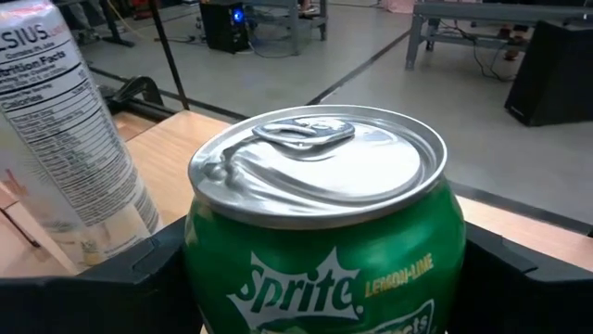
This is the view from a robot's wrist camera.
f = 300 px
Prompt: What distance lies between the green Sprite can located at x=320, y=231 and the tips of the gripper?
A: 11cm B: 5cm
Response: B

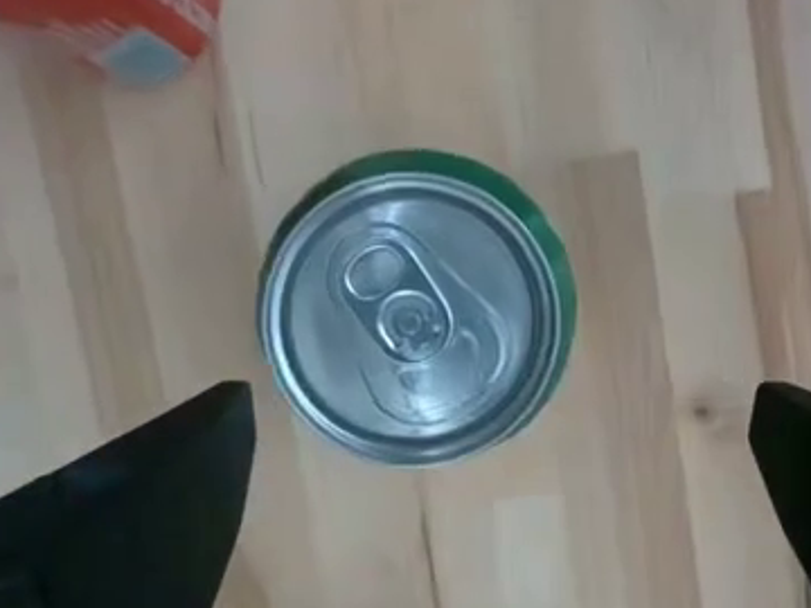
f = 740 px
Prompt: What distance lies between the green can located at x=411, y=314 and the tips of the gripper?
A: 5cm B: 3cm
Response: B

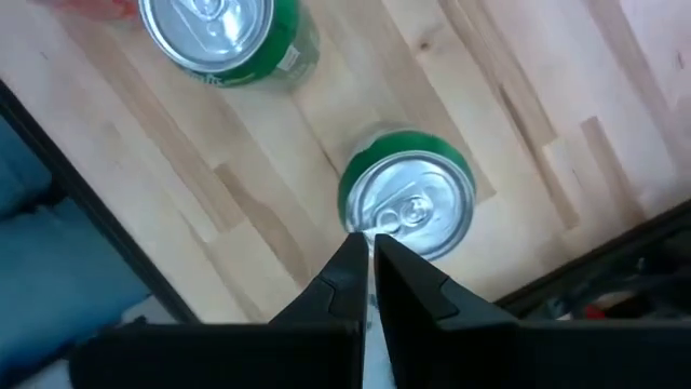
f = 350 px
Prompt: What distance lies between the green can located at x=409, y=204 and the tips of the gripper?
A: 14cm B: 3cm C: 8cm D: 5cm
Response: D

